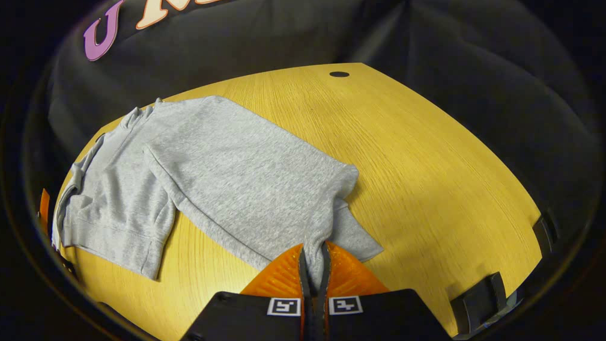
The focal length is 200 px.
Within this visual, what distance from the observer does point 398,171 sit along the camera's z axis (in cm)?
22.2

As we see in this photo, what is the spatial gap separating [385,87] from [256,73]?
0.43 metres

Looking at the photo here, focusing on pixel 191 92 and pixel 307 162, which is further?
pixel 191 92

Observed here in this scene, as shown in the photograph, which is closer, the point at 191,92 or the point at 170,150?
the point at 170,150

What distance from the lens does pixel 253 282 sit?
87 mm

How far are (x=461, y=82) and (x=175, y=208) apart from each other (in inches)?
32.14

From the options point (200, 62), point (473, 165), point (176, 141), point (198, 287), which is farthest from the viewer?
point (200, 62)

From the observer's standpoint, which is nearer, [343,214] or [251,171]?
[343,214]

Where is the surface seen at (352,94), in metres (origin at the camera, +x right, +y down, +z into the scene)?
(0.109, -0.192, 0.392)

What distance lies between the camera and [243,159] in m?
0.24

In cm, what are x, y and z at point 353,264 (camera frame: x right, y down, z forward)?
(3.1, 6.8, 10.5)

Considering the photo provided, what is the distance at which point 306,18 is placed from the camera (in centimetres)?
43.8

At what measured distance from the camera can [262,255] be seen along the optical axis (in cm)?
15.9

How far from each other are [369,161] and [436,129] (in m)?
0.17

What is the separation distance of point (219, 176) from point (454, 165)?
32.6 cm

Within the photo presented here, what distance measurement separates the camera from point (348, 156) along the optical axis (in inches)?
9.81

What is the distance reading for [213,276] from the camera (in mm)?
147

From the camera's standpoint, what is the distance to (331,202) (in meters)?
0.17

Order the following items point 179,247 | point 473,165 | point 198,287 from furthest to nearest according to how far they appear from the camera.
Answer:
point 473,165 → point 179,247 → point 198,287

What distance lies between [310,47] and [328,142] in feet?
1.65

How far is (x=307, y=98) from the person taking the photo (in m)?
0.39

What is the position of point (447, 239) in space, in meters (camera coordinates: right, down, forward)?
(0.150, 0.085, 0.148)

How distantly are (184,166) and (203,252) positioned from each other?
14.0cm
